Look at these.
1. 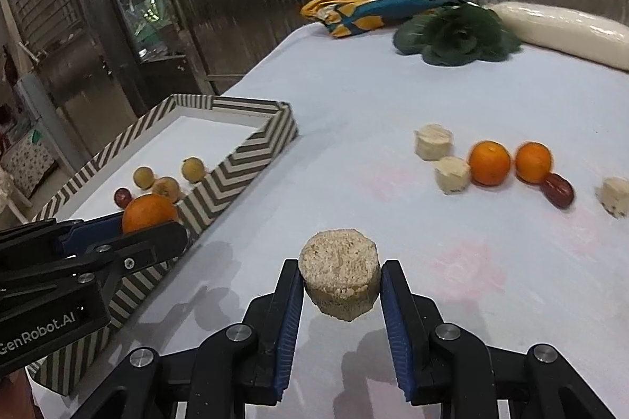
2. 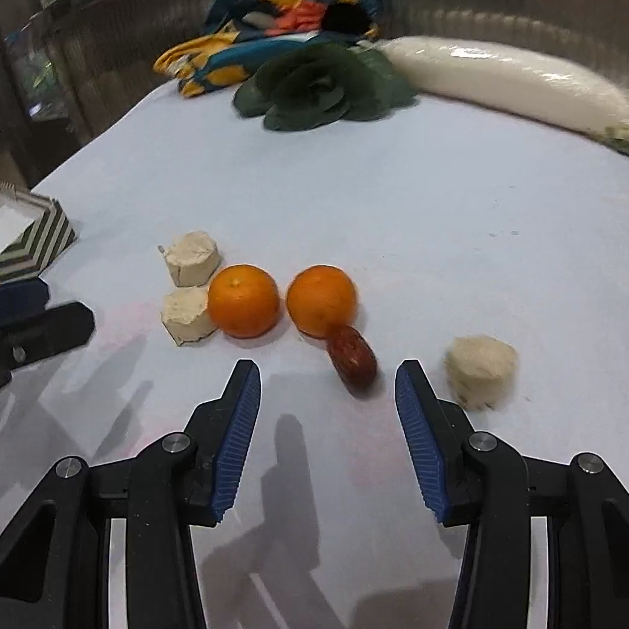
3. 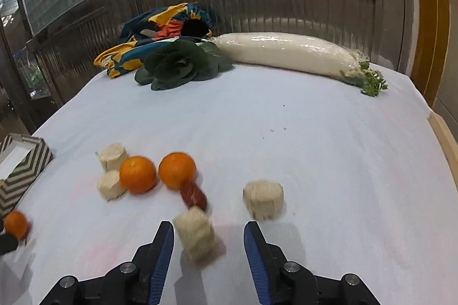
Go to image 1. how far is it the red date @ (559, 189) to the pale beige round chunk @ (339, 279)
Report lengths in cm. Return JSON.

{"result_cm": 17.6}

